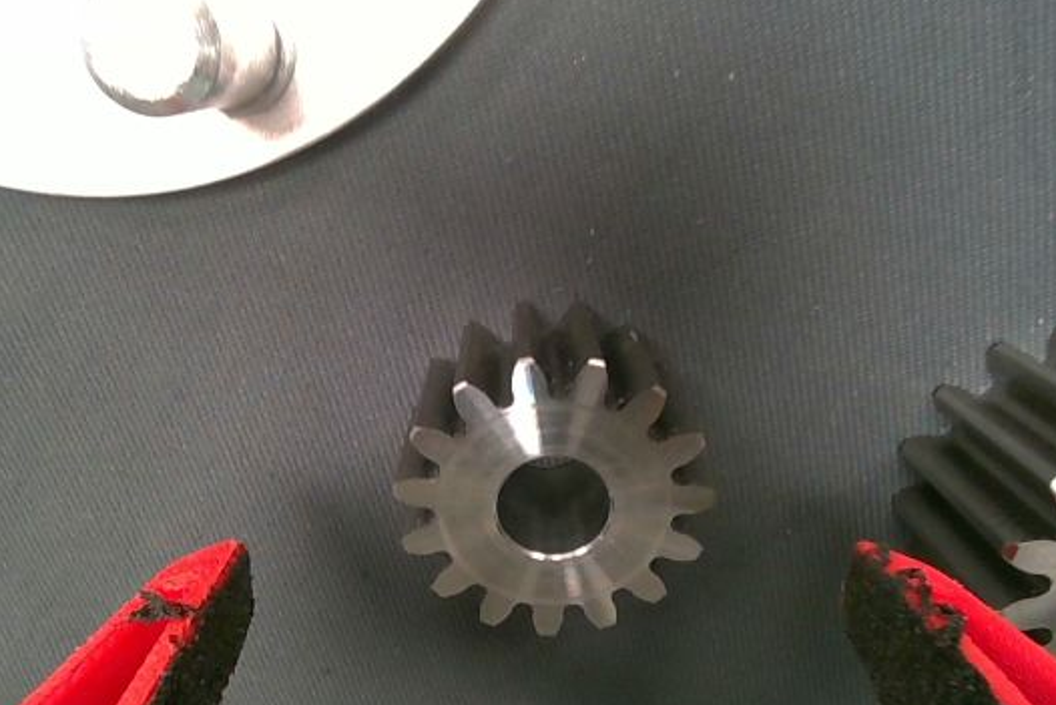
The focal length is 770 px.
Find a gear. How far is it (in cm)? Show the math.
Pixel: (541, 462)
Edges: (415, 553), (665, 401)
Span in pixels = sqrt((665 - 415)^2 + (553 - 401)^2) = 293 px
Actual span: about 4.1 cm
Depth = focal length * actual span / span in pixels = 770 * 4.1 / 293 = 10.8 cm
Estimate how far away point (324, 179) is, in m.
0.113
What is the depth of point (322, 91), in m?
0.103
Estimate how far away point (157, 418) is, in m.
0.126
